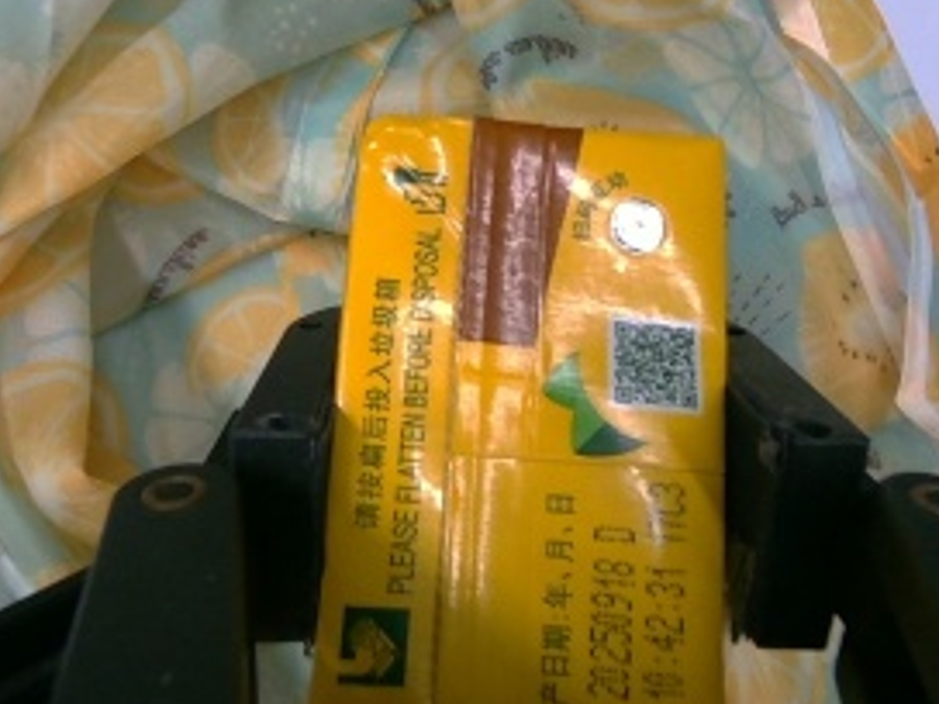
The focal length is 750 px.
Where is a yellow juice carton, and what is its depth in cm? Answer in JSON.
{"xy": [523, 584], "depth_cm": 7.1}
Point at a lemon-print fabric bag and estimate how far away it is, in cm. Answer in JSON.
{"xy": [29, 184], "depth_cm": 13.3}
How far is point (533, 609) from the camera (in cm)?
7.1
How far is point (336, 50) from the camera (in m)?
0.17
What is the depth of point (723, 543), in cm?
7.8
